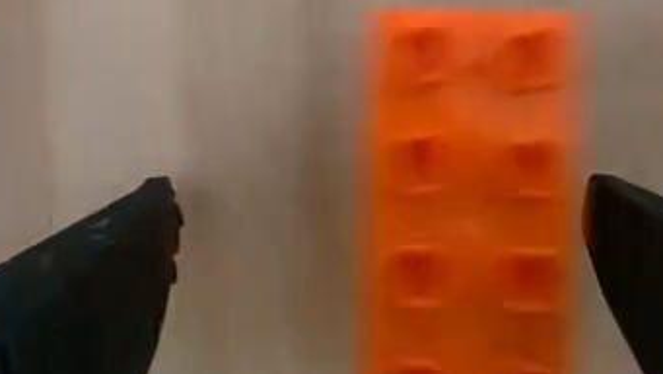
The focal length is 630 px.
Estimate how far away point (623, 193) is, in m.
0.096
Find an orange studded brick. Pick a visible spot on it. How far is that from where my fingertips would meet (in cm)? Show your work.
Where the fingertips would meet: pixel (381, 214), depth ~ 11.0 cm
Orange studded brick: pixel (475, 224), depth ~ 9.4 cm
Forward = object depth - fingertip depth = 9.4 - 11.0 = -1.6 cm
Right of the fingertips ~ 1.3 cm
Down from the fingertips ~ -0.1 cm
Straight-line distance = sqrt(forward**2 + right**2 + down**2) = sqrt((-1.6)**2 + 1.3**2 + (-0.1)**2) = 2.1 cm
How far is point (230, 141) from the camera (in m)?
0.116
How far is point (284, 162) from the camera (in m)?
0.116
